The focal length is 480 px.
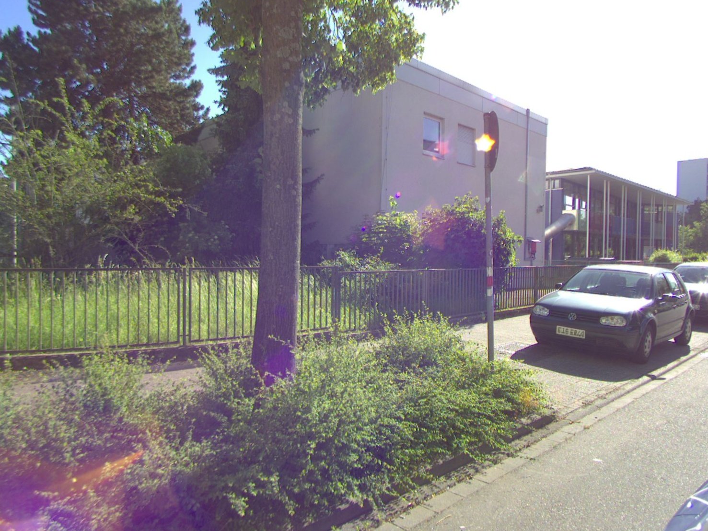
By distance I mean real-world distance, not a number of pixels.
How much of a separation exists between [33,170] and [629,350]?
10454mm

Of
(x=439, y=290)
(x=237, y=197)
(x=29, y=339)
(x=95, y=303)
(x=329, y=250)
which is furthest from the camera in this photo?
(x=329, y=250)

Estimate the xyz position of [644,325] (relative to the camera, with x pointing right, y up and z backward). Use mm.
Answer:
(4345, -870, -7459)

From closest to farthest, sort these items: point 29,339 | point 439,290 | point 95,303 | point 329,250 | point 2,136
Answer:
1. point 29,339
2. point 95,303
3. point 2,136
4. point 439,290
5. point 329,250

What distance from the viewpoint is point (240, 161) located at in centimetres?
1416

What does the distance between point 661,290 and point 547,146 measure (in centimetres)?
1854

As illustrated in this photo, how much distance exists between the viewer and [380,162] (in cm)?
1619

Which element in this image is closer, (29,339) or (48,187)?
(29,339)

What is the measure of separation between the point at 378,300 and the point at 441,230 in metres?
3.04

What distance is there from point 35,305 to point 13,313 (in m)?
0.40

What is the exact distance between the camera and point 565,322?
307 inches

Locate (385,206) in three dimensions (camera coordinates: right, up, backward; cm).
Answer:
(105, 194, -1625)

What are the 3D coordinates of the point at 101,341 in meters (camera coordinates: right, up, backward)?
(-3.47, -1.01, -6.33)

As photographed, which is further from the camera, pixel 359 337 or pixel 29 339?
pixel 359 337

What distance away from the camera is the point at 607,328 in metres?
7.38

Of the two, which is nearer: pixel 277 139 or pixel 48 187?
pixel 277 139

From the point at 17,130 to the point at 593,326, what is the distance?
10122 mm

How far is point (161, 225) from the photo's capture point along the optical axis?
1258 centimetres

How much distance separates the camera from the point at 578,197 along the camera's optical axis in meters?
43.5

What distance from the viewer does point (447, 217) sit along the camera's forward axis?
12.1 meters

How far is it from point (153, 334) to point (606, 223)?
36.8 m

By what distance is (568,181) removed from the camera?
36337 mm

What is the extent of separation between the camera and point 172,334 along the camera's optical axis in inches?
262
